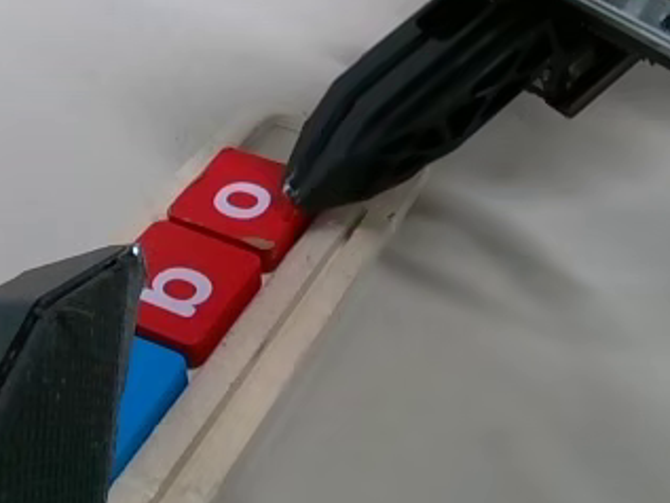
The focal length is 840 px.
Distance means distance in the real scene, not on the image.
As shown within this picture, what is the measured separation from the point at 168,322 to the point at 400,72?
0.268 feet

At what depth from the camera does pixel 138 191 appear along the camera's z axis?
0.234 m

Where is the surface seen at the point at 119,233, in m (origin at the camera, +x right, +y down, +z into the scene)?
(-0.057, -0.005, 0.221)

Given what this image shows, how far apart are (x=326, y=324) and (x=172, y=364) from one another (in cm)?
3.9

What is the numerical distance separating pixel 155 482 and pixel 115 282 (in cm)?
8.1

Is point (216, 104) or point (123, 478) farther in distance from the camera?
point (216, 104)

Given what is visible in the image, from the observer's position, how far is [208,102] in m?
0.265

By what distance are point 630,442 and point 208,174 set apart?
0.125m

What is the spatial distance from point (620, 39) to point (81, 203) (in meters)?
0.146

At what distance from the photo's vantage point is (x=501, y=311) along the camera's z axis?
20.3 centimetres

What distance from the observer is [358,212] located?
0.222 meters

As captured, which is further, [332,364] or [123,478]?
[332,364]

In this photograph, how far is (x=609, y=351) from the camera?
0.195 metres

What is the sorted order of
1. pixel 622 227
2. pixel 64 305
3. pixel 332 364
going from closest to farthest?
pixel 64 305 < pixel 332 364 < pixel 622 227

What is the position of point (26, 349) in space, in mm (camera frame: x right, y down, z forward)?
(-26, 8, 72)

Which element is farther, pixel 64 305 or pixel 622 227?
pixel 622 227

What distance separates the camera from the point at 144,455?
16.8cm

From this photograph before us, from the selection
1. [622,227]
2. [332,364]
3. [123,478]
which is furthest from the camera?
[622,227]

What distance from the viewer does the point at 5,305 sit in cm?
7.8

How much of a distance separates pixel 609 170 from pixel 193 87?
0.442 feet

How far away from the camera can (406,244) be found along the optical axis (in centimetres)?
22.0

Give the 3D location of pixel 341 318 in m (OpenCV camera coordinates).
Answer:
(0.002, 0.016, 0.201)

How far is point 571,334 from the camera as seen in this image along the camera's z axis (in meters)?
0.199
